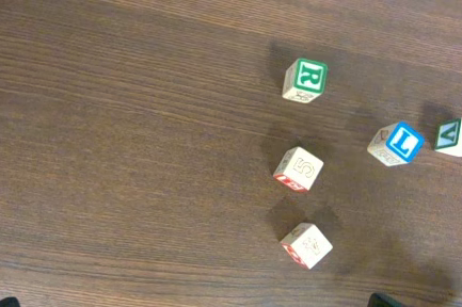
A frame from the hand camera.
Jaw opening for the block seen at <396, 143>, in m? ~0.042 m.
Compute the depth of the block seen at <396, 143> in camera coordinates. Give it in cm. ~33.3 cm.
